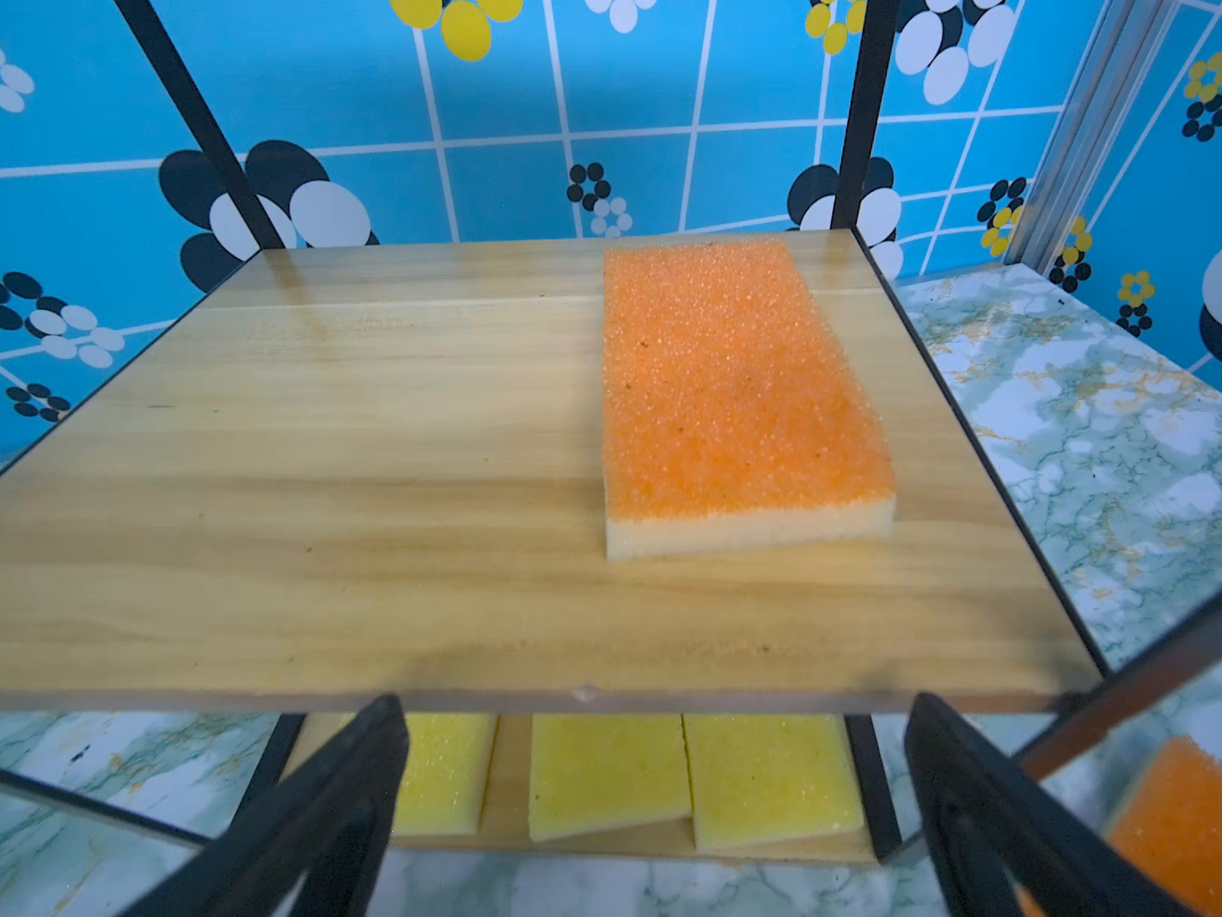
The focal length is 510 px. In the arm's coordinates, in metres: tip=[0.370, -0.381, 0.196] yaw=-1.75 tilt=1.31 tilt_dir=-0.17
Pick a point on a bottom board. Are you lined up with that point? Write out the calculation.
Bottom board: at (668, 842)
Spot straight below the gripper: (650, 739)
Gap right in the image ≈ 0.003 m
Gap up in the image ≈ 0.017 m (measured in the arm's xy plane; from this camera angle, the point appears below the landing spot)
Image right, in the arm's axes = (cos(yaw), sin(yaw)) = (cos(-1.75), sin(-1.75)) = (-0.178, -0.984)
Image up, in the arm's axes = (-sin(yaw), cos(yaw)) = (0.984, -0.178)
Move = gap right × image right + gap up × image up = 0.003 × (-0.178, -0.984) + 0.017 × (0.984, -0.178) = (0.016, -0.006) m
Target = tip + move = (0.370, -0.381) + (0.016, -0.006) = (0.386, -0.387) m
Length of the move = √(0.016² + (-0.006)²) = 0.017 m
Lined up (within 0.02 m)? 0.017 < 0.02, so yes
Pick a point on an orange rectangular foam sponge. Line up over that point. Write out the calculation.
Orange rectangular foam sponge: at (745, 434)
Spot straight below the gripper: (650, 739)
Gap right in the image ≈ 0.024 m
Gap up in the image ≈ 0.056 m
Image right, in the arm's axes = (cos(yaw), sin(yaw)) = (cos(-1.75), sin(-1.75)) = (-0.178, -0.984)
Image up, in the arm's axes = (-sin(yaw), cos(yaw)) = (0.984, -0.178)
Move = gap right × image right + gap up × image up = 0.024 × (-0.178, -0.984) + 0.056 × (0.984, -0.178) = (0.051, -0.034) m
Target = tip + move = (0.370, -0.381) + (0.051, -0.034) = (0.421, -0.415) m
Length of the move = √(0.051² + (-0.034)²) = 0.061 m
Already lined up (within 0.02 m)? 0.061 ≥ 0.02, so no
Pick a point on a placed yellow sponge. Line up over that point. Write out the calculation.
Placed yellow sponge: at (775, 788)
Spot straight below the gripper: (650, 739)
Gap right in the image ≈ 0.049 m
Gap up in the image ≈ 0.029 m (measured in the arm's xy plane; from this camera angle, the point appears below the landing spot)
Image right, in the arm's axes = (cos(yaw), sin(yaw)) = (cos(-1.75), sin(-1.75)) = (-0.178, -0.984)
Image up, in the arm's axes = (-sin(yaw), cos(yaw)) = (0.984, -0.178)
Move = gap right × image right + gap up × image up = 0.049 × (-0.178, -0.984) + 0.029 × (0.984, -0.178) = (0.020, -0.053) m
Target = tip + move = (0.370, -0.381) + (0.020, -0.053) = (0.390, -0.434) m
Length of the move = √(0.020² + (-0.053)²) = 0.057 m
Already lined up (within 0.02 m)? 0.057 ≥ 0.02, so no
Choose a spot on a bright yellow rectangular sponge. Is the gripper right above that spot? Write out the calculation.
Bright yellow rectangular sponge: at (607, 766)
Spot straight below the gripper: (650, 739)
Gap right in the image ≈ -0.022 m
Gap up in the image ≈ 0.038 m (measured in the arm's xy plane; from this camera angle, the point appears below the landing spot)
Image right, in the arm's axes = (cos(yaw), sin(yaw)) = (cos(-1.75), sin(-1.75)) = (-0.178, -0.984)
Image up, in the arm's axes = (-sin(yaw), cos(yaw)) = (0.984, -0.178)
Move = gap right × image right + gap up × image up = -0.022 × (-0.178, -0.984) + 0.038 × (0.984, -0.178) = (0.041, 0.015) m
Target = tip + move = (0.370, -0.381) + (0.041, 0.015) = (0.411, -0.366) m
Length of the move = √(0.041² + 0.015²) = 0.044 m
Lined up (within 0.02 m)? 0.044 ≥ 0.02, so no
